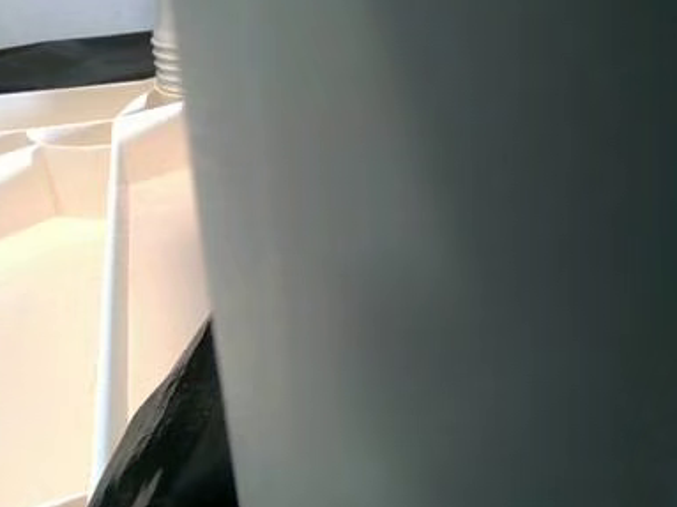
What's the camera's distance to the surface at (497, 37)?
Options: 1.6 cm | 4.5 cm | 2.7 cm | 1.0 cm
4.5 cm
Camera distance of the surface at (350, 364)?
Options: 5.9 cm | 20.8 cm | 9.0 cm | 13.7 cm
5.9 cm
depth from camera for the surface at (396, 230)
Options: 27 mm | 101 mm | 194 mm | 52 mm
52 mm
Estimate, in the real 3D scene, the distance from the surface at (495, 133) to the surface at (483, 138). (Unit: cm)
0.1 cm
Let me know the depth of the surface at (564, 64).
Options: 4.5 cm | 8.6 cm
4.5 cm
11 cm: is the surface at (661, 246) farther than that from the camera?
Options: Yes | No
No
